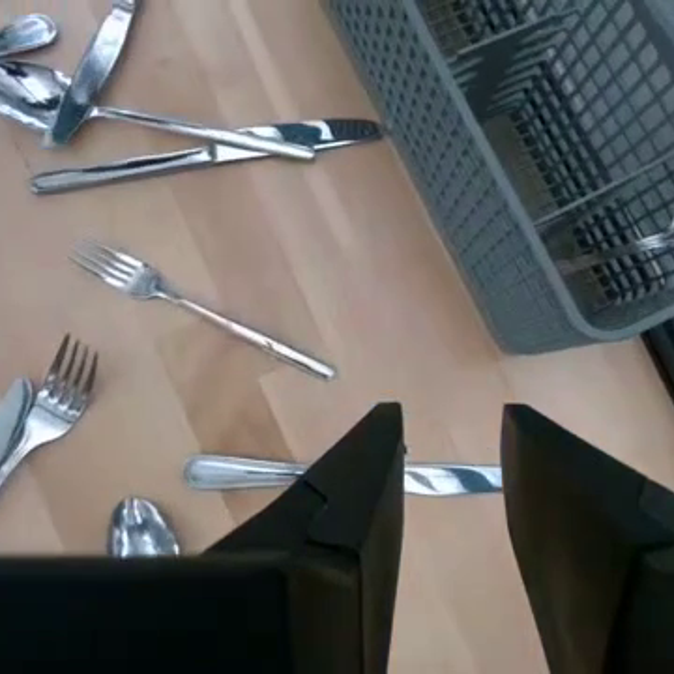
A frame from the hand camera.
Input: Based on this wrist cam shot, is the knife at x=248, y=474 left of where the TCP is now? Write 1 for yes and 0 for no.
Output: 1
Input: In the wrist camera's image, what's the vertical gap between the knife at x=248, y=474 and the gripper's pointing direction?
Output: Just 15.3 cm down.
Input: The knife at x=248, y=474 is how far from the camera?
Output: It's about 36.6 cm away.
